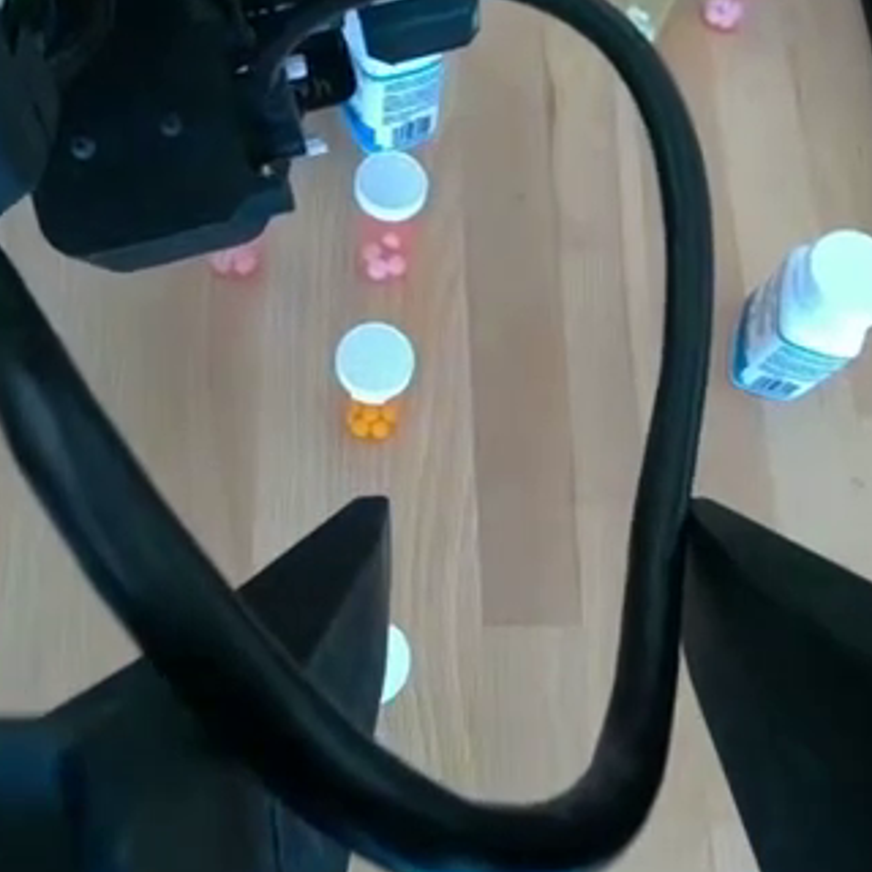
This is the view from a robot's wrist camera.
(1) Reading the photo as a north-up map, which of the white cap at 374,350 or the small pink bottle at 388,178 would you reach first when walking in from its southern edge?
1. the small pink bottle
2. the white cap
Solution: 2. the white cap
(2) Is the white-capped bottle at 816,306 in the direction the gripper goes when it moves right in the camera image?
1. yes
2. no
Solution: 1. yes
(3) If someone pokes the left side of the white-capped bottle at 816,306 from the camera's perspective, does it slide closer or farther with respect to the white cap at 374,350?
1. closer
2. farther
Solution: 2. farther
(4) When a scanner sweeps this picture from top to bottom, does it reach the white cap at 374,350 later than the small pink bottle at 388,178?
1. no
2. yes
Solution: 2. yes
